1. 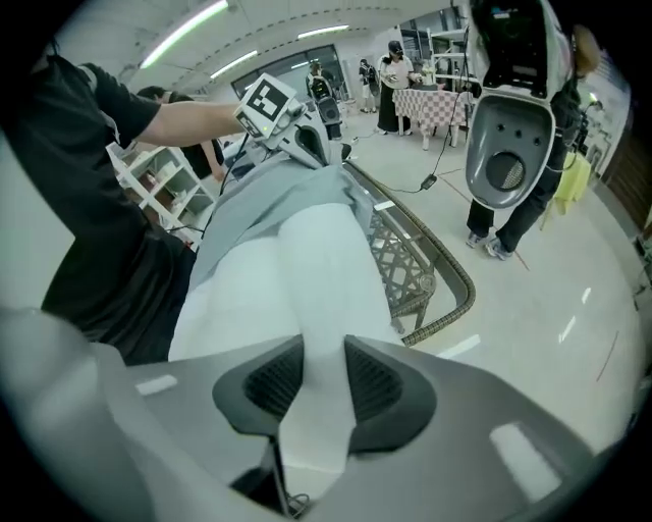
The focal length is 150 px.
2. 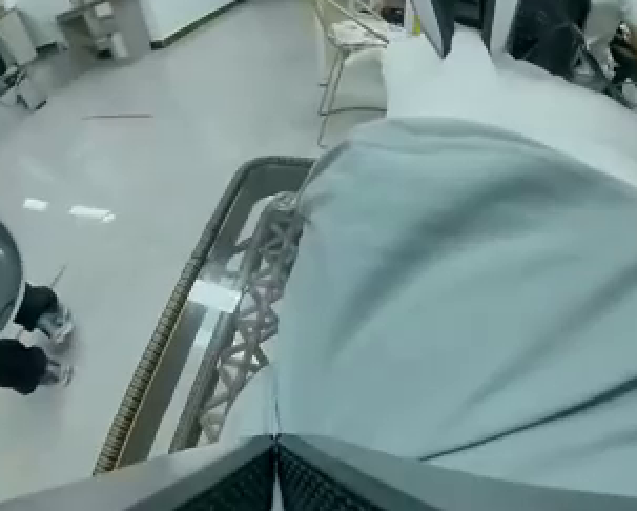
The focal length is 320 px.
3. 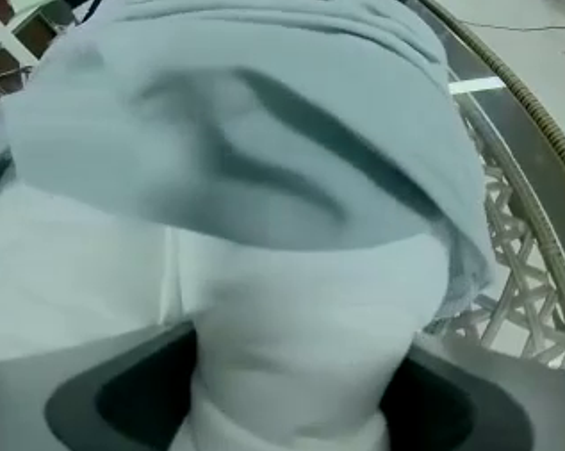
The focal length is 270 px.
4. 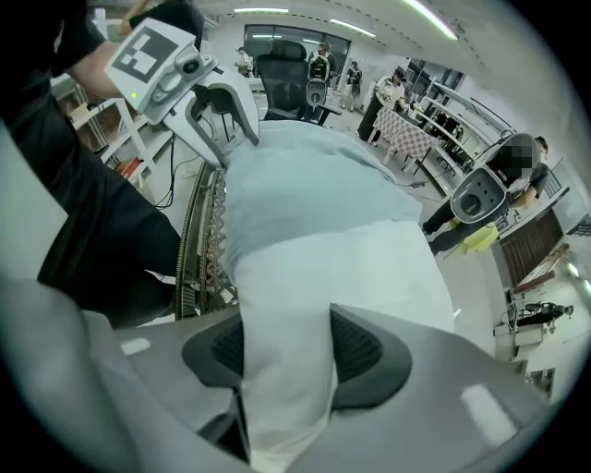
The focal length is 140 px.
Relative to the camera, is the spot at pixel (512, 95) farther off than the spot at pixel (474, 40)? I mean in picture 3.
no
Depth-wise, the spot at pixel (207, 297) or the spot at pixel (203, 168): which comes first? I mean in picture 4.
the spot at pixel (207, 297)
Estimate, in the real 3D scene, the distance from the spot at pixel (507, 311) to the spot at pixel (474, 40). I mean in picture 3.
0.277 m
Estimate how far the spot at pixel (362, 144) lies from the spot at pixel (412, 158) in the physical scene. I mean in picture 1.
0.985 m
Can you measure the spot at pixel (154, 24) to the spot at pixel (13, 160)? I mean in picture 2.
1.997 m
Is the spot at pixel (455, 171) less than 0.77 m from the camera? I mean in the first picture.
no
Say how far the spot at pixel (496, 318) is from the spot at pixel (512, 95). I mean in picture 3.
0.197 m
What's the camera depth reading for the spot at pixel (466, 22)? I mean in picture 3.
1.096 m
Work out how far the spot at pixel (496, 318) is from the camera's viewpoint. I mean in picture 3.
0.147 m
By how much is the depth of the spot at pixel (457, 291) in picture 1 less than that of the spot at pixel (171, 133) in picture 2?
1.487 m
